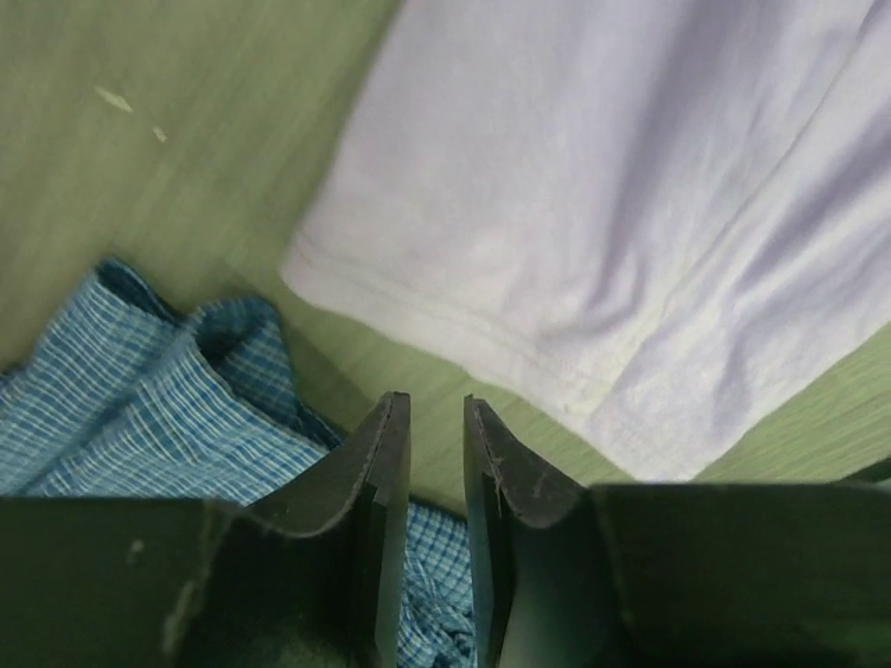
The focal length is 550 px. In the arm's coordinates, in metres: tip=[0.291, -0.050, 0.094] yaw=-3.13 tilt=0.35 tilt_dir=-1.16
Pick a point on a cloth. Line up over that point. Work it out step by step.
Cloth: at (137, 400)
Where the gripper would land: (464, 275)
Offset right in the image: about -0.137 m
Offset up in the image: about -0.052 m
Image right, in the arm's axes = (cos(yaw), sin(yaw)) = (cos(-3.13), sin(-3.13)) = (-1.000, -0.012)
Image up, in the arm's axes = (-sin(yaw), cos(yaw)) = (0.012, -1.000)
Move = offset right * image right + offset up * image up = -0.137 * (-1.000, -0.012) + (-0.052) * (0.012, -1.000) = (0.136, 0.054) m
Goal = tip + move = (0.291, -0.050) + (0.136, 0.054) = (0.427, 0.004) m
Distance to move = sqrt(0.136^2 + 0.054^2) = 0.146 m
Already lined up (within 0.02 m)? 0.146 >= 0.02, so no
